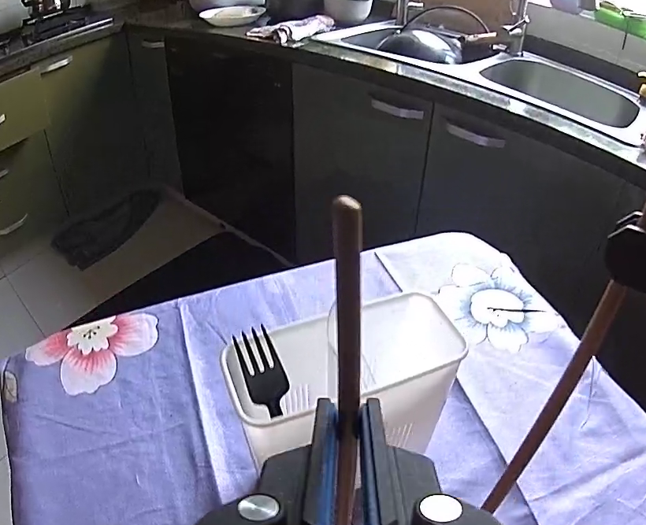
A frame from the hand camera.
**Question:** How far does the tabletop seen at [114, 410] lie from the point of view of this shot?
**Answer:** 0.42 metres.

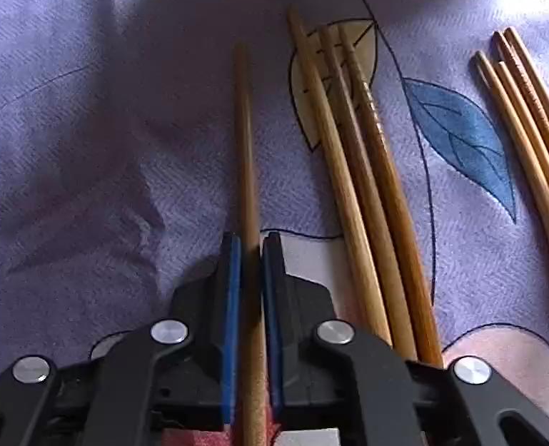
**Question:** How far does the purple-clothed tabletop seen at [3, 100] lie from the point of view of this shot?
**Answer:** 0.14 metres.

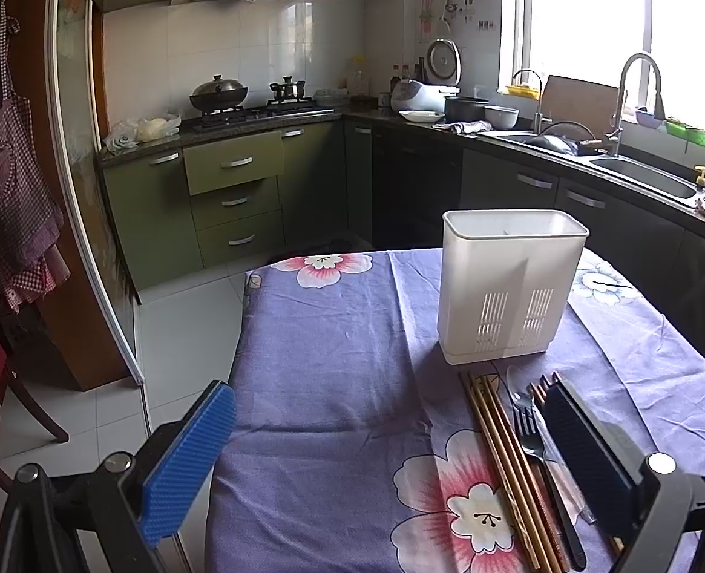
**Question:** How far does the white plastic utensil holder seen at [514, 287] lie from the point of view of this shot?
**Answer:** 0.33 metres.

